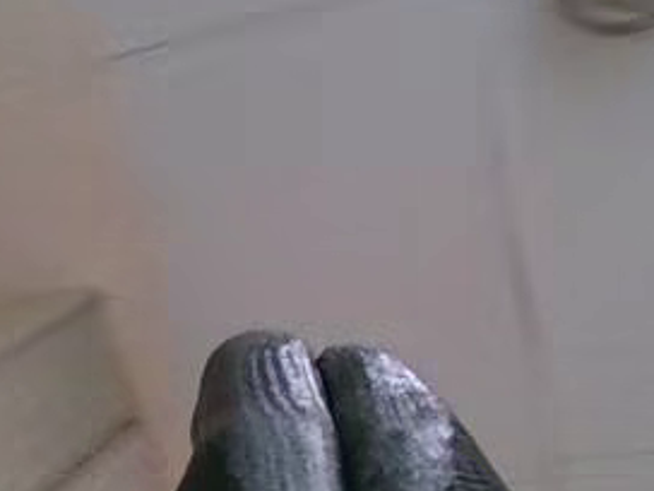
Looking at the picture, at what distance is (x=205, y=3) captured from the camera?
0.495 m

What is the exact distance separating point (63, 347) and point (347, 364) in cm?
44.4

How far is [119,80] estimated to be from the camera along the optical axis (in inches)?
20.53

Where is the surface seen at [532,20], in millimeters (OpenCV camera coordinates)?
(90, -100, 446)

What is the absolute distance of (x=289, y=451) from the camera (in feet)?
0.224

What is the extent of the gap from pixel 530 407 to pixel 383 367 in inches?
16.86

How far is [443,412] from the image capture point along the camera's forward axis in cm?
7.8

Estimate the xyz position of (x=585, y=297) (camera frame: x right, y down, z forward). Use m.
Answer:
(0.121, 0.025, 0.471)

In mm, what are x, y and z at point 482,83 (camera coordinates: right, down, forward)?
(71, -75, 460)

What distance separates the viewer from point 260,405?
73mm

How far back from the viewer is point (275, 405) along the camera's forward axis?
0.241 ft

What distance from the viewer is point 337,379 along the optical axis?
8.0cm

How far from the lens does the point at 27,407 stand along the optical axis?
459 mm

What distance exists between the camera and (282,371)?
7.8cm
